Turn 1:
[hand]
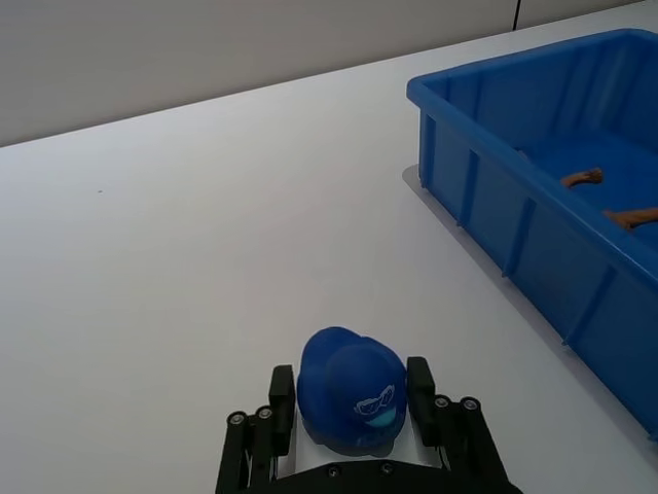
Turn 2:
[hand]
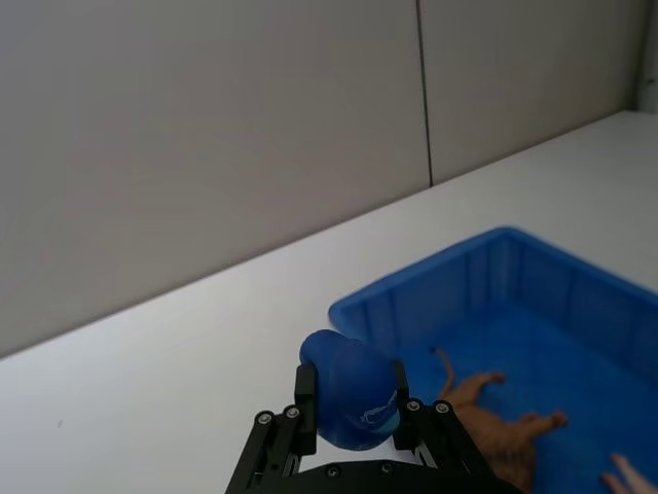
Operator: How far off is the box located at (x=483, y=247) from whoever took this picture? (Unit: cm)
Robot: Looks like 32.3 centimetres.
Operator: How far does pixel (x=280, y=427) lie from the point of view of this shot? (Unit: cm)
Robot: The depth is 14.8 centimetres.
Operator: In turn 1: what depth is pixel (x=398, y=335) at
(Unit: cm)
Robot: Roughly 20.0 centimetres from the viewpoint.
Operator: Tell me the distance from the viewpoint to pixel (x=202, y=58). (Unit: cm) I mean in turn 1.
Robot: Maybe 42.0 centimetres.
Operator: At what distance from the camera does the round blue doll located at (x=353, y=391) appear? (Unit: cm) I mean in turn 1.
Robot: About 14.4 centimetres from the camera.
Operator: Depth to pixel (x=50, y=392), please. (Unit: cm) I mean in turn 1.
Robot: It's roughly 18.8 centimetres from the lens.
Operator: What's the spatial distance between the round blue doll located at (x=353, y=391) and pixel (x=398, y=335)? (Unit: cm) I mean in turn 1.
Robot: I'd say 6.2 centimetres.
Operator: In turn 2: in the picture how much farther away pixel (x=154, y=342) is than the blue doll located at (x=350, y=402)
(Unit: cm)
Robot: By about 24.9 centimetres.
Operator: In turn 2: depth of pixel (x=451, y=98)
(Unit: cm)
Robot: Depth: 55.9 centimetres.
